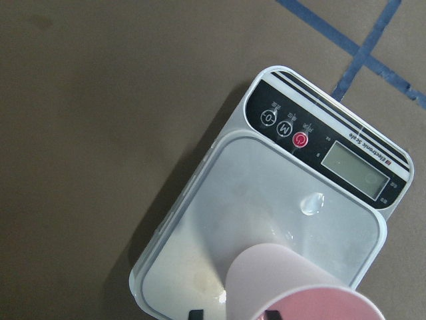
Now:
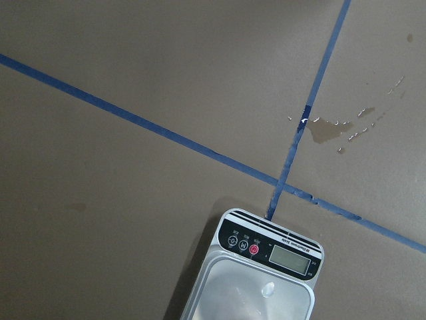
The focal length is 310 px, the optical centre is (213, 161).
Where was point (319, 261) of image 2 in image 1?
[404, 183]
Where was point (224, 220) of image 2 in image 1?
[260, 82]
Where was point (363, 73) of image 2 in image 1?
out of view
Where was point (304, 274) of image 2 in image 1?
[374, 198]
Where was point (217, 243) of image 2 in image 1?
[242, 115]
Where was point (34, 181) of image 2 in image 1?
out of view
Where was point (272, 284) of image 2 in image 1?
[321, 196]
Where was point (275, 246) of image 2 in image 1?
[336, 142]
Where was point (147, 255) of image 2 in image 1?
[134, 118]
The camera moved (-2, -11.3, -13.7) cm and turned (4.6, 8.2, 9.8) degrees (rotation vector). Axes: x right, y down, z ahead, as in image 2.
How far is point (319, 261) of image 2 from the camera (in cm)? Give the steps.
Same point in image 1: (404, 183)
Lens distortion: small
Corrected for the turn = (404, 183) rotated by (-4.6, -8.2, -9.8) degrees = (351, 178)
Shift in y = 178 - 261 = -83 px
Pixels from centre = 178 - 161 = 17 px
Depth = (focal length * move down - pixels from centre * move ahead) / shift = (310 * (-11.3) - 17 * (-13.7)) / (-83) = (-3503 - (-232.9)) / (-83) = -3270.1 / (-83) = 39.4 cm
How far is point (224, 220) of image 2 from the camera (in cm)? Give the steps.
Same point in image 1: (260, 82)
Lens distortion: small
Corrected for the turn = (260, 82) rotated by (-4.6, -8.2, -9.8) degrees = (203, 106)
Shift in y = 106 - 220 = -114 px
Pixels from centre = 106 - 161 = -55 px
Depth = (focal length * move down - pixels from centre * move ahead) / shift = (310 * (-11.3) - (-55) * (-13.7)) / (-114) = (-3503 - 753.5) / (-114) = -4256.5 / (-114) = 37.3 cm
